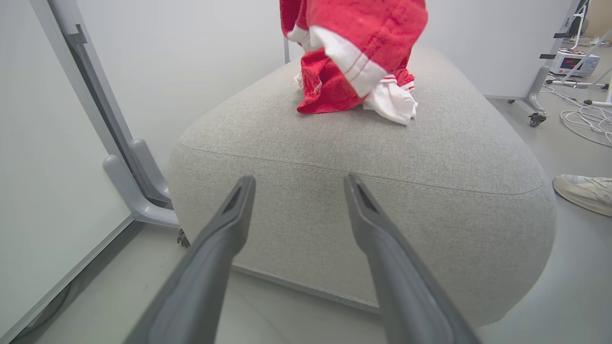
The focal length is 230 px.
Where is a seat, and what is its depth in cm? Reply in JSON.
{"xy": [363, 152], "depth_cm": 28.5}
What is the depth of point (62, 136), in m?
0.424
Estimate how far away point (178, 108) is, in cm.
69.7
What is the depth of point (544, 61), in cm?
108.4
